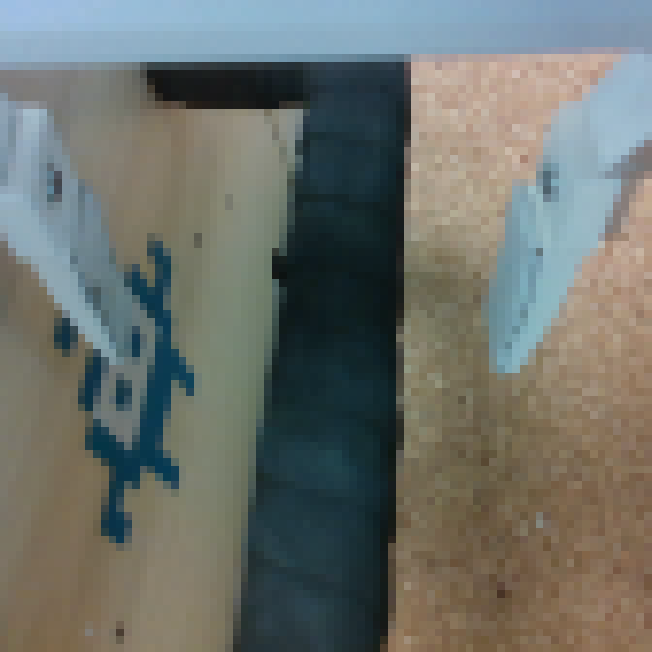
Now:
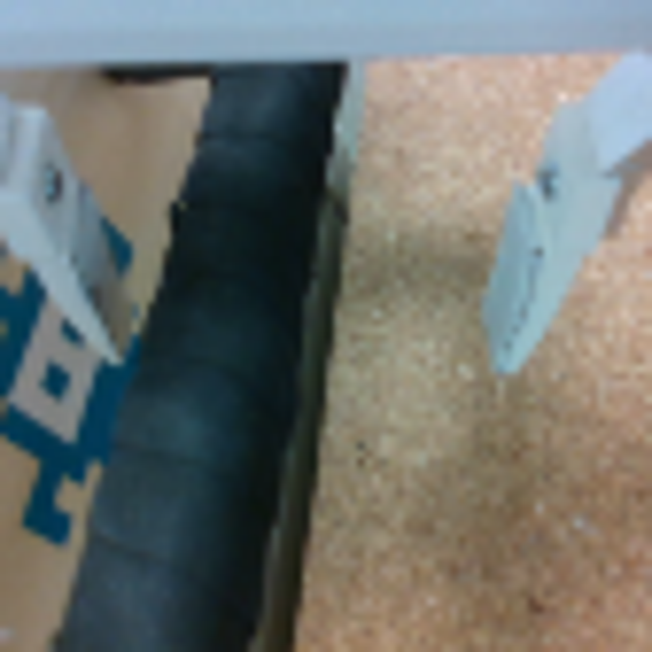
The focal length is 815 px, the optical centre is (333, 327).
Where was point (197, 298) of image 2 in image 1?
[327, 352]
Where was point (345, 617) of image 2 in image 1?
hidden
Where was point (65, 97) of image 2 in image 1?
[129, 121]
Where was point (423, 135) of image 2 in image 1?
hidden
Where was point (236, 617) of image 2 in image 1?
[381, 628]
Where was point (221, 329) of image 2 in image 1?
[352, 382]
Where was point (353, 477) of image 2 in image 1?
hidden
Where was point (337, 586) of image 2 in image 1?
hidden
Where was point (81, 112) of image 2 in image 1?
[139, 135]
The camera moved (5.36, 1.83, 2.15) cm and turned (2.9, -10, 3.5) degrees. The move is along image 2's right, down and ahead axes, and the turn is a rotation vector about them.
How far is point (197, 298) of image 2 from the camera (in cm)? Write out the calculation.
In image 1: (327, 352)
Lens distortion: small
With the camera's turn undone = (327, 352) rotated by (-2.9, 10, -3.5) degrees = (474, 390)
Disparity in x = 474 - 197 = 277 px
Pixels from centre = 474 - 333 = 141 px
Depth = (focal length · move right - pixels from centre · move ahead) / disparity = (815 · 5.36 - 141 · 2.15) / 277 = (4368.4 - 303.15) / 277 = 4065.25 / 277 = 14.7 cm
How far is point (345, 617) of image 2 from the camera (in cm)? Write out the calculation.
In image 1: hidden, so can't triangulate
Depth by eye ≈ 26.9 cm
